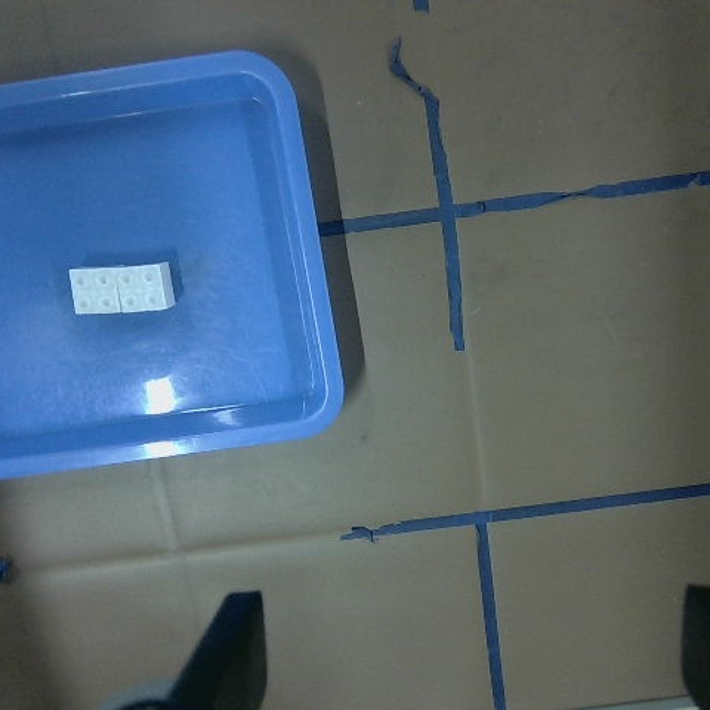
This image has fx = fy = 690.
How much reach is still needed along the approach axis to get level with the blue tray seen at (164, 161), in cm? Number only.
33.9
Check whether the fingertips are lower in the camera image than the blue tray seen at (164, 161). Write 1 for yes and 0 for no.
1
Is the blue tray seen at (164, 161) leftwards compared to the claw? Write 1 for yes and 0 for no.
1
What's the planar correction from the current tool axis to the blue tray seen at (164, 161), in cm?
19.0 left and 15.6 up
